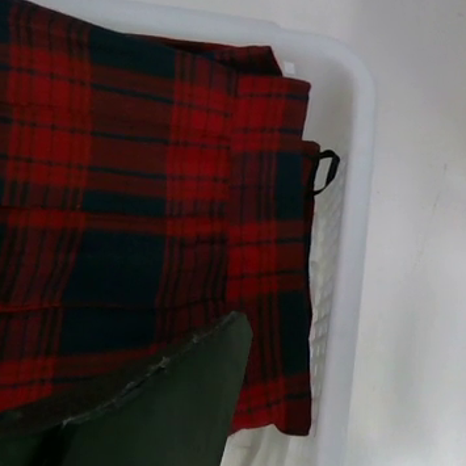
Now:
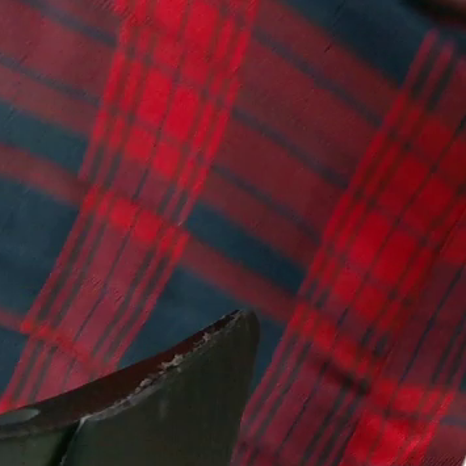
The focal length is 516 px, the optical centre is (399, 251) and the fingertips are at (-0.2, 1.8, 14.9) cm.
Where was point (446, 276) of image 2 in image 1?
[239, 161]
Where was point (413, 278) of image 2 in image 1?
[222, 170]
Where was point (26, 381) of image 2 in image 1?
out of view
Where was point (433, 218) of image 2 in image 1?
[219, 135]
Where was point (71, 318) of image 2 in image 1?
[18, 291]
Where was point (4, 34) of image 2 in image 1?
out of view
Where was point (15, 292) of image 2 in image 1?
out of view
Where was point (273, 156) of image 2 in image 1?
[123, 147]
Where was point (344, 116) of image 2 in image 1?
[154, 107]
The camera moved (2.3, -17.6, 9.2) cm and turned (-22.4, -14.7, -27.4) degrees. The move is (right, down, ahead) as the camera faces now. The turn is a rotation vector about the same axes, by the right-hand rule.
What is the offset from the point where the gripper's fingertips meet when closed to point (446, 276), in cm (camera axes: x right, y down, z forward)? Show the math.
Same point in image 1: (239, 161)
Lens distortion: small
With the camera's turn undone = (239, 161) rotated by (22.4, 14.7, 27.4) degrees = (477, -105)
Parallax in y = -105 − 276 = -381 px
Pixels from centre = -105 − 251 = -356 px
Depth = (focal length × move down − pixels from centre × move ahead) ÷ parallax = (516 × (-17.6) − (-356) × 9.2) ÷ (-381) = (-9081.6 − (-3275.2)) ÷ (-381) = -5806.4 ÷ (-381) = 15.2 cm
Right of the camera = (x − centre x) × depth ÷ focal length = (446 − 399) × 15.2 ÷ 516 = 1.4 cm
Down from the camera = (y − centre y) × depth ÷ focal length = (276 − 251) × 15.2 ÷ 516 = 0.7 cm
Offset = (right, down, depth) − fingertips = (1.4, 0.7, 15.2) − (-0.2, 1.8, 14.9) = (1.6, -1.1, 0.3) cm
Would closing now pinch that exact spot? maybe
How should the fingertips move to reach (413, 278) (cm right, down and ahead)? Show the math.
Same point in image 1: (222, 170)
Lens distortion: small
With the camera's turn undone = (222, 170) rotated by (22.4, 14.7, 27.4) degrees = (455, -101)
Parallax in y = -101 − 278 = -379 px
Pixels from centre = -101 − 251 = -352 px
Depth = (focal length × move down − pixels from centre × move ahead) ÷ parallax = (516 × (-17.6) − (-352) × 9.2) ÷ (-379) = (-9081.6 − (-3238.4)) ÷ (-379) = -5843.2 ÷ (-379) = 15.4 cm
Right of the camera = (x − centre x) × depth ÷ focal length = (413 − 399) × 15.4 ÷ 516 = 0.4 cm
Down from the camera = (y − centre y) × depth ÷ focal length = (278 − 251) × 15.4 ÷ 516 = 0.8 cm
Offset = (right, down, depth) − fingertips = (0.4, 0.8, 15.4) − (-0.2, 1.8, 14.9) = (0.6, -1.0, 0.5) cm
Would closing now pinch that exact spot? maybe
